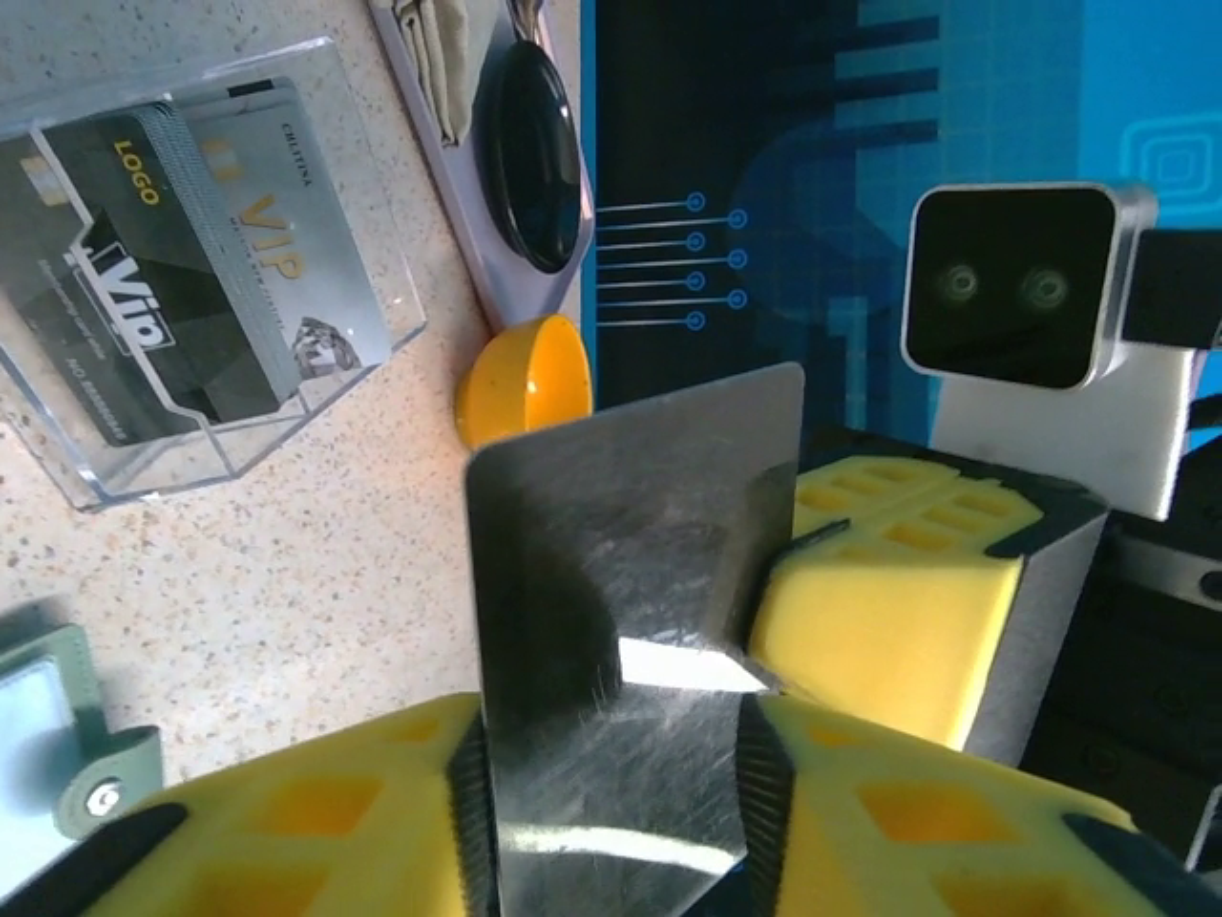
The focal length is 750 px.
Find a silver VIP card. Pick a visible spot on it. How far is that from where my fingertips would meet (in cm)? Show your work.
Where the fingertips would meet: at (621, 730), depth ≈ 9.3 cm
Silver VIP card: at (252, 132), depth ≈ 21.7 cm
Ahead = object depth - fingertip depth = 21.7 - 9.3 = 12.4 cm
Right of the fingertips ≈ -10.7 cm
Down from the fingertips ≈ -13.0 cm
Straight-line distance = sqrt(ahead^2 + right^2 + down^2) = sqrt(12.4^2 + (-10.7)^2 + (-13.0)^2) = 20.9 cm
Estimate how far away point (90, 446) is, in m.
0.222
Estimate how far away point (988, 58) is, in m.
0.622
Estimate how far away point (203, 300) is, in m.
0.204
